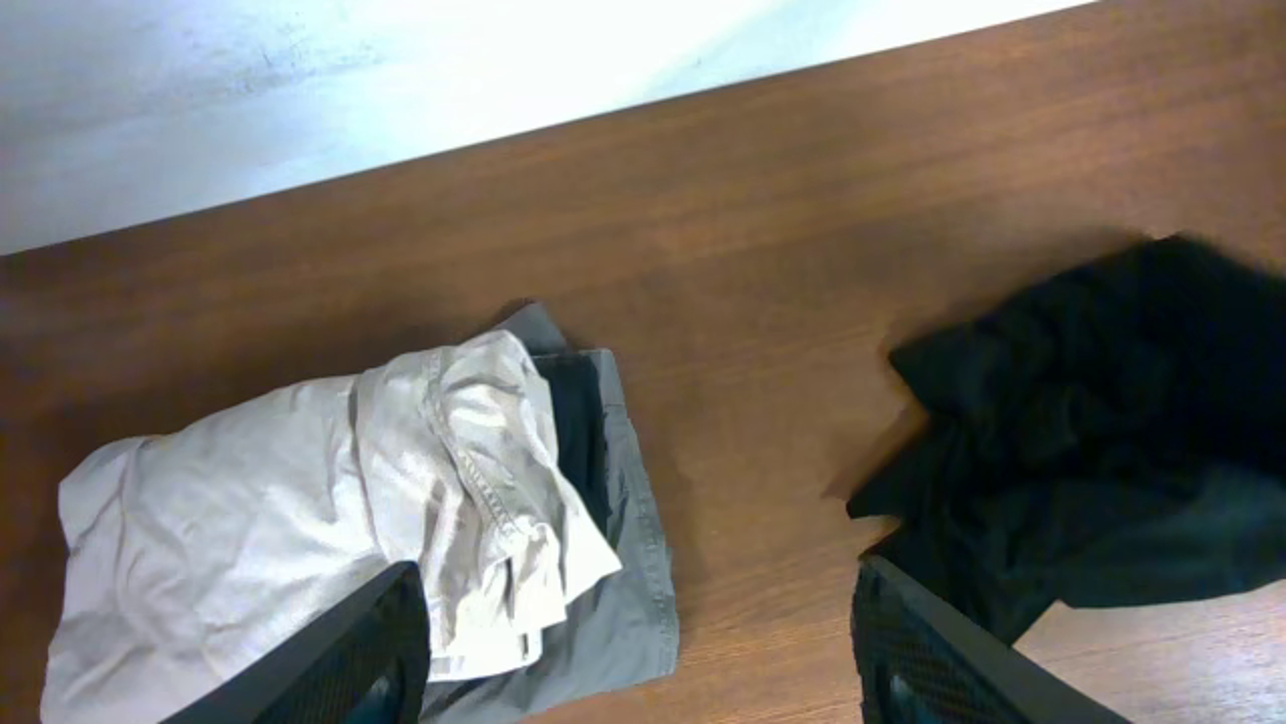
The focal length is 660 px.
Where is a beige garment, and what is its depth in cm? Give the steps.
Pixel: (264, 525)
Endpoints: (64, 618), (568, 483)
Apparent size = √((568 - 64)² + (618 - 483)²) = 522 px
True size ≈ 30.2 cm
Distance = focal length · true size / apparent size = 660 · 30.2 / 522 = 38.2 cm
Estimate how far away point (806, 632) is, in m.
0.45
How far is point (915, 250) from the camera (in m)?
0.51
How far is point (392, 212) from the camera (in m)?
0.55
